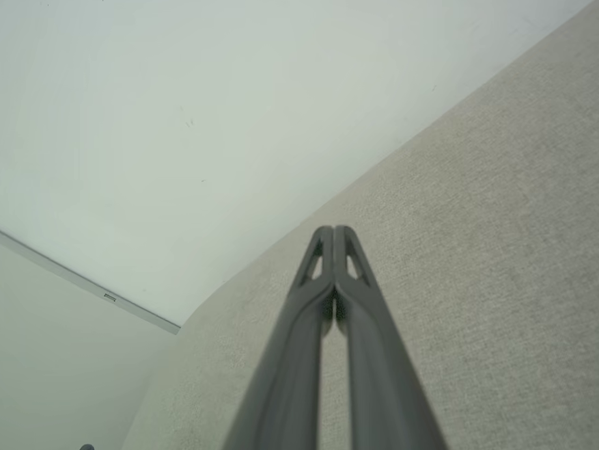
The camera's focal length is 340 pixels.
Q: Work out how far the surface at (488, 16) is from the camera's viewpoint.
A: ~46.5 centimeters
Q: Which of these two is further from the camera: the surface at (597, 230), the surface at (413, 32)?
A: the surface at (413, 32)
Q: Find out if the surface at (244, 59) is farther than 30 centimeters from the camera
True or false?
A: true
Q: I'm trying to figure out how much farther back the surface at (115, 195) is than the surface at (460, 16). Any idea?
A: ~37.6 centimeters
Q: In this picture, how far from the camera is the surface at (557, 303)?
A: ~16.9 centimeters
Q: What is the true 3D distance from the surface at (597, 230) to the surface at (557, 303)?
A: ~4.9 centimeters
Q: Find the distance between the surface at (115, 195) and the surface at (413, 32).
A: ~75.5 centimeters
